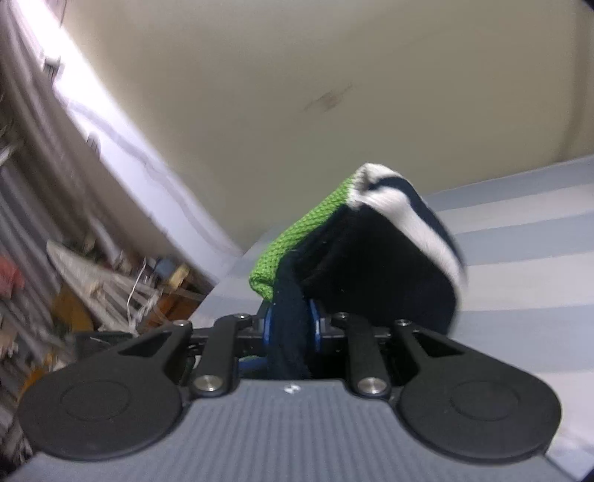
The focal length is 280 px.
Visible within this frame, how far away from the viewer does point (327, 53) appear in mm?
326

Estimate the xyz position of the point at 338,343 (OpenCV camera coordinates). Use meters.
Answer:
(0.013, 0.035, 0.093)

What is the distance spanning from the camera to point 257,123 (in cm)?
48.2

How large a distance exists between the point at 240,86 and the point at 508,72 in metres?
0.43

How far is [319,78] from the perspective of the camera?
36.3 centimetres

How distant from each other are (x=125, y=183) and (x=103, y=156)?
0.11 m

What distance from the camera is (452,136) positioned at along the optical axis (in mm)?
326

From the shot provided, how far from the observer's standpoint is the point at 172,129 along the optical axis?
1.968 feet

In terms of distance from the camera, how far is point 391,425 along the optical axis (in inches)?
1.73

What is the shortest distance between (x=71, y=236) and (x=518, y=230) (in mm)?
1893

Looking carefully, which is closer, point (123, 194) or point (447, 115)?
point (447, 115)

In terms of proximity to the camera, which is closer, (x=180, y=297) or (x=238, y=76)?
(x=238, y=76)

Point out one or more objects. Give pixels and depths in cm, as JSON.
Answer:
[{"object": "striped sheet", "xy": [520, 260], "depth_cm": 22.2}]

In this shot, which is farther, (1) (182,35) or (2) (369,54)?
(1) (182,35)

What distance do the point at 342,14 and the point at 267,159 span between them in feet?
1.07

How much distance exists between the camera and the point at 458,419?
41 mm

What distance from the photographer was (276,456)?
3.7 cm

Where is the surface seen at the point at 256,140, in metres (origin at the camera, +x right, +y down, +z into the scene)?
(-0.089, -0.209, 0.514)
